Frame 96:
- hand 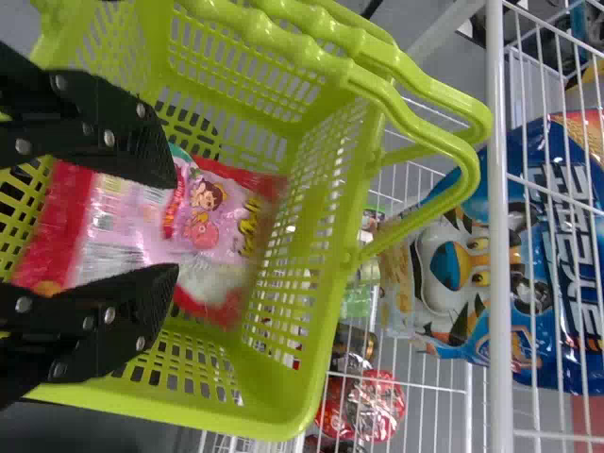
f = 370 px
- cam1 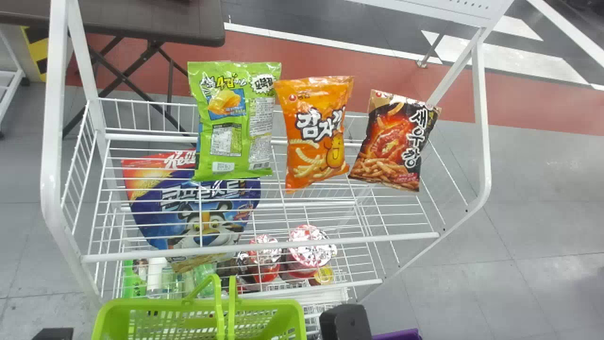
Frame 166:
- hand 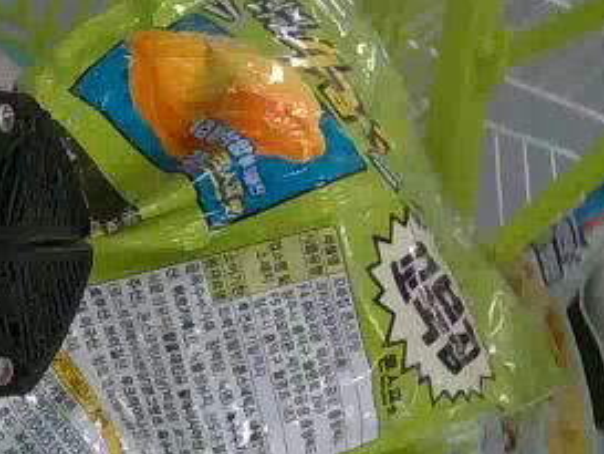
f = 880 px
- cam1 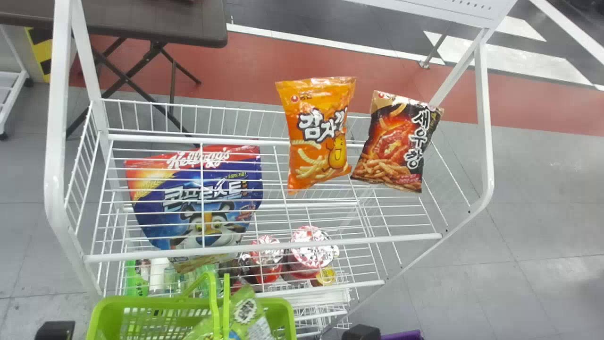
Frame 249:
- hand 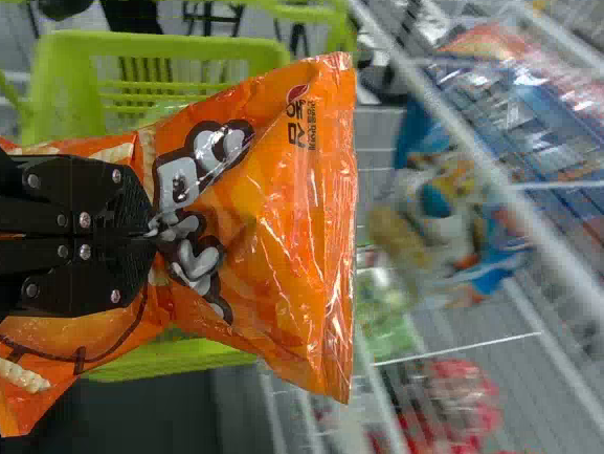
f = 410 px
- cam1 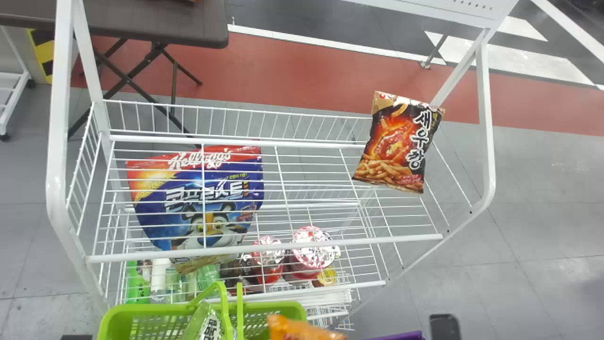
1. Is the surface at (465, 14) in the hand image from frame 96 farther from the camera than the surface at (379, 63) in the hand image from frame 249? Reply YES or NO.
NO.
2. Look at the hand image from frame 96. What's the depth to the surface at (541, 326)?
Approx. 34.3 cm.
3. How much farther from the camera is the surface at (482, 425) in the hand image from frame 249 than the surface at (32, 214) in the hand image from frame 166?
33.6 cm.
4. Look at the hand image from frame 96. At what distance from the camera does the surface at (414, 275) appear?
Approx. 45.0 cm.
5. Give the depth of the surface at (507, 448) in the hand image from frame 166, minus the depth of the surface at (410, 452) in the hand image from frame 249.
-11.8 cm.
